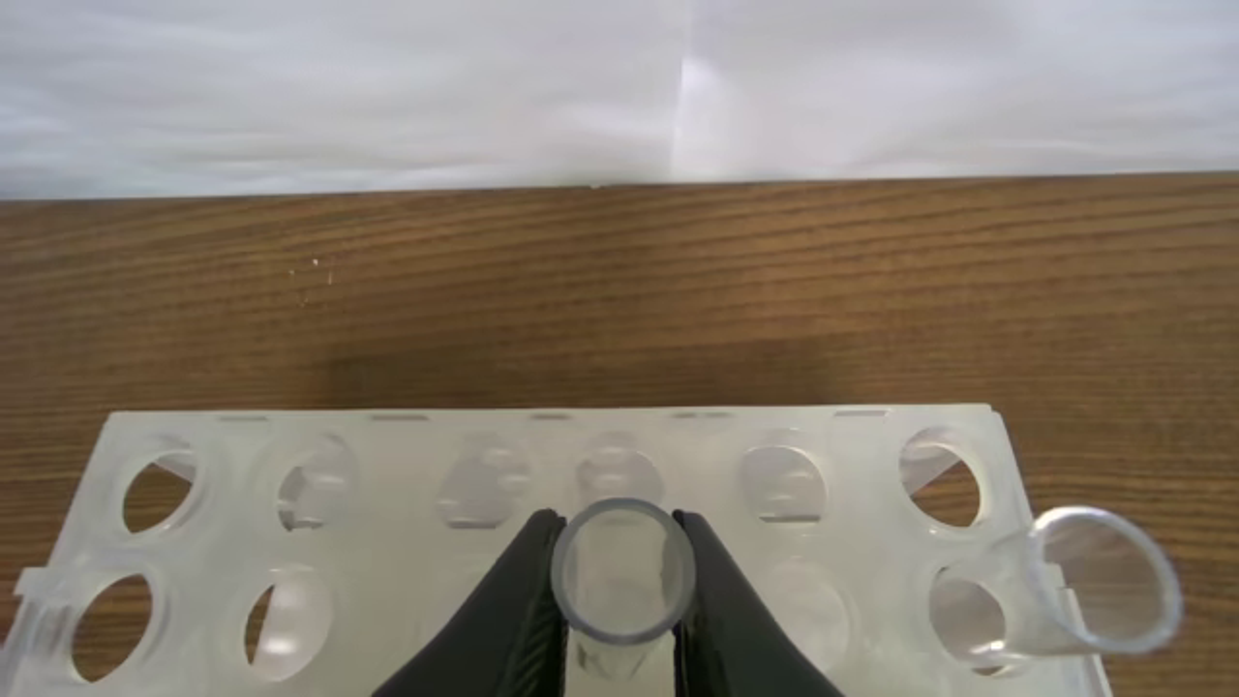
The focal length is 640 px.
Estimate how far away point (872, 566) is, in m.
0.11
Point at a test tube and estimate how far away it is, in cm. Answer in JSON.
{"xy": [622, 560], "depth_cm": 8.0}
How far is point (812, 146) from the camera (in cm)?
25.7
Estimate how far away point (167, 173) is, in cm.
26.5
